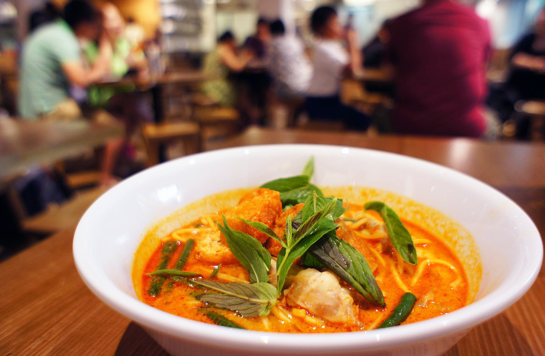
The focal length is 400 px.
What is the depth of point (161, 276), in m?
0.19
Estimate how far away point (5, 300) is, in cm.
18.6
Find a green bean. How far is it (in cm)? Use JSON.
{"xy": [162, 266], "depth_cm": 20.2}
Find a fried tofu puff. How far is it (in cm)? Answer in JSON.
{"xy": [244, 210], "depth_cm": 20.6}
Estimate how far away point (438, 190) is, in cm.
22.0
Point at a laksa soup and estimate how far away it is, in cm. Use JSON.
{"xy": [306, 259], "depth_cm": 17.8}
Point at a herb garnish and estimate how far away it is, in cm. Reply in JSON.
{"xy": [240, 296], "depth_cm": 16.3}
